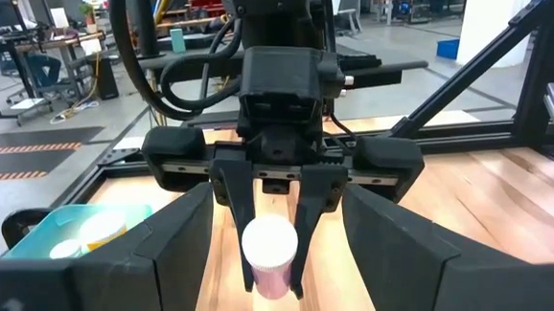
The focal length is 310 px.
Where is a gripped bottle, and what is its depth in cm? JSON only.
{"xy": [269, 252], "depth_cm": 14.2}
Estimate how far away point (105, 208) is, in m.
0.354
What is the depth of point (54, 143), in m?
2.940
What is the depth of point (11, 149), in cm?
288.3
